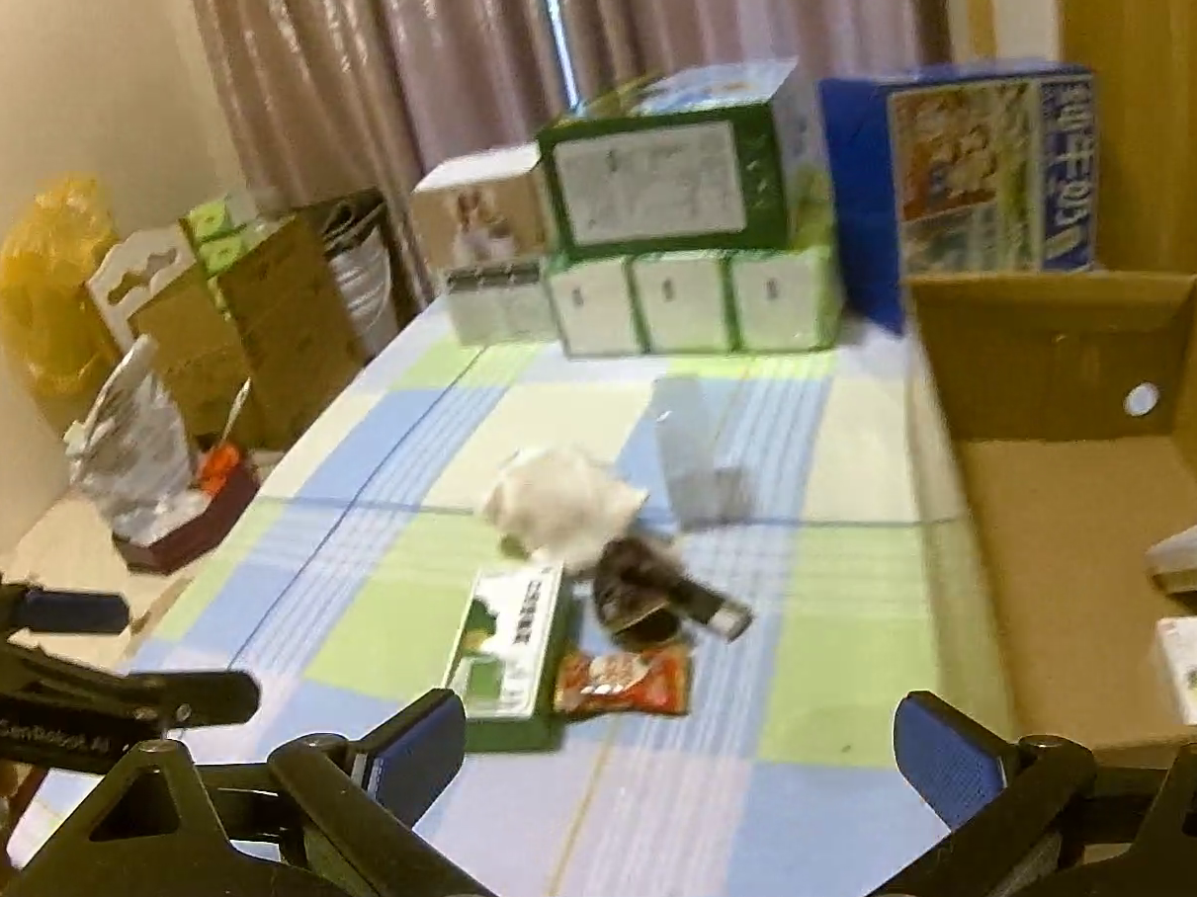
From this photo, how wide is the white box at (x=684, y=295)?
0.082 meters

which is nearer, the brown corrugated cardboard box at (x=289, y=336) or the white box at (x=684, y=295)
The white box

